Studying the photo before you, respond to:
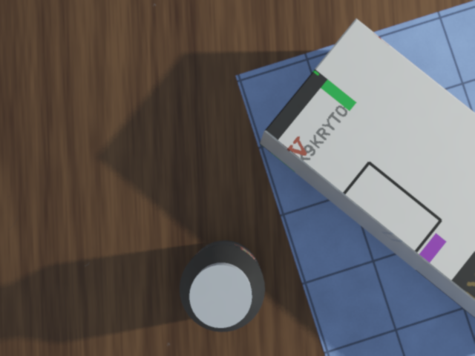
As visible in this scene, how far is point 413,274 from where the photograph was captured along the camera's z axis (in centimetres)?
38.5

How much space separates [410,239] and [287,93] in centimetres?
12.5

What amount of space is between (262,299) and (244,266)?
2.2 centimetres

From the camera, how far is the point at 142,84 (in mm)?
392

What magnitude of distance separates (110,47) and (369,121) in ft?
0.573

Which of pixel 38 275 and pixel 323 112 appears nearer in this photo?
pixel 323 112

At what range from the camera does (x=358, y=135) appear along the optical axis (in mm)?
325

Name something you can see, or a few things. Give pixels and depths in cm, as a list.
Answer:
- bottle (222,286): 29.5 cm

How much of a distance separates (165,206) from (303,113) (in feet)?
0.376

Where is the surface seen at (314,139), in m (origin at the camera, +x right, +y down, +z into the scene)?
(0.041, -0.021, 0.325)

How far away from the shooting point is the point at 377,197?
1.061 feet

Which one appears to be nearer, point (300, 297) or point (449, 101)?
point (449, 101)

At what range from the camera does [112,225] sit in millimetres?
388

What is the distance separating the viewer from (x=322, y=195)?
15.28 inches

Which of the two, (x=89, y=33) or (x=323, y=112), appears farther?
(x=89, y=33)

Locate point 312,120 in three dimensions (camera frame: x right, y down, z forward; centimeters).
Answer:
(4.0, -3.1, 32.5)

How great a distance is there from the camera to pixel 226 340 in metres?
0.384

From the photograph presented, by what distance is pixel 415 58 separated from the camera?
39.3cm
